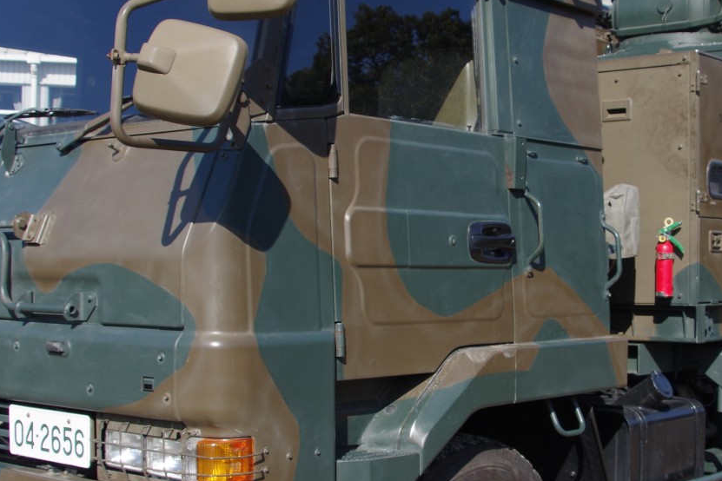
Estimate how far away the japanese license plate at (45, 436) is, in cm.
397.0
